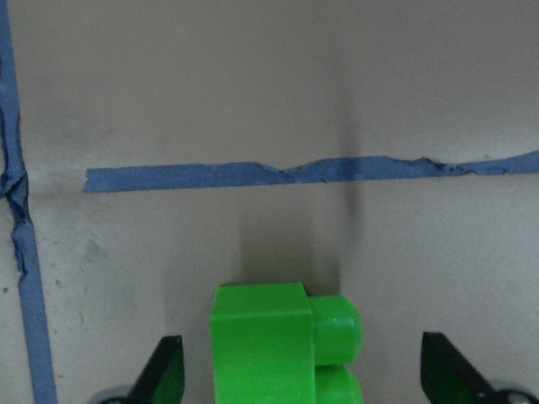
> Which way and how far, on each of its three axes, should the hand travel to reach the green block seen at 281,341? Report lengths in centimeters. Digits only. Positive means right and down and forward.
-0.8, -0.9, -1.7
